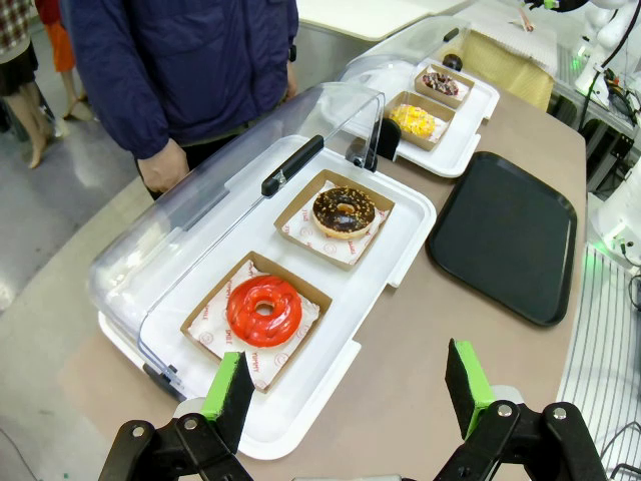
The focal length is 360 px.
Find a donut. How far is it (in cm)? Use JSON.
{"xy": [258, 330], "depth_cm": 40.5}
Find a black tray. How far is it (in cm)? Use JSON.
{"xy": [504, 232], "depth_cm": 58.5}
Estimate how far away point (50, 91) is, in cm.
223.4
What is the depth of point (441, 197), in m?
0.613
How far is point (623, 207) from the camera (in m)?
0.708
